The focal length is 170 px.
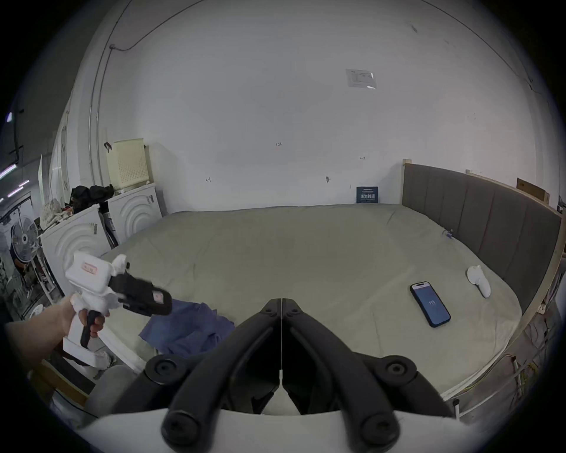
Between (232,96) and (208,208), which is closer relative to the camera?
(232,96)

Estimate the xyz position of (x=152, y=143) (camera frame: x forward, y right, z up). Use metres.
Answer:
(1.272, -1.382, 0.877)

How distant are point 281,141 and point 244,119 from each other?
35.2cm

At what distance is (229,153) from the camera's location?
1.23 m

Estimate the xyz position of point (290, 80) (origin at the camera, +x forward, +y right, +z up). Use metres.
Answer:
(0.939, 0.054, 1.086)

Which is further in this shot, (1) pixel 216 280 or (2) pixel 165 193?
(2) pixel 165 193

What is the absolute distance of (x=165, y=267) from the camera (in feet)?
1.89

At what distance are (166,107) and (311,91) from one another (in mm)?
1370

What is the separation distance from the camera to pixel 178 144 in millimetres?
1249

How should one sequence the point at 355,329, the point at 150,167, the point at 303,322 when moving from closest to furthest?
the point at 303,322 → the point at 355,329 → the point at 150,167

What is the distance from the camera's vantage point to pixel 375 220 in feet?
2.70

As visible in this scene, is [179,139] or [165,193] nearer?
[179,139]

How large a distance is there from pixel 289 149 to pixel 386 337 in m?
1.22

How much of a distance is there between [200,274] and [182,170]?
1.25m

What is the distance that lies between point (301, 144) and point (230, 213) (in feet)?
2.42

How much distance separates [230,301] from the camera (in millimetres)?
420

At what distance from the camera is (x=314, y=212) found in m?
1.05

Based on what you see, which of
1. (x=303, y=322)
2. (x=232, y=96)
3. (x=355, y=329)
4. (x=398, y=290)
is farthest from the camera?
(x=232, y=96)

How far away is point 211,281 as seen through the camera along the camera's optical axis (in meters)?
0.50

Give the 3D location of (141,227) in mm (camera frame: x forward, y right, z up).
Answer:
(1154, -1263, -4)

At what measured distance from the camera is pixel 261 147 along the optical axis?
46.33 inches

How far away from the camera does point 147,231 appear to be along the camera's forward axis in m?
1.00

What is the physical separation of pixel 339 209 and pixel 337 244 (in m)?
0.49
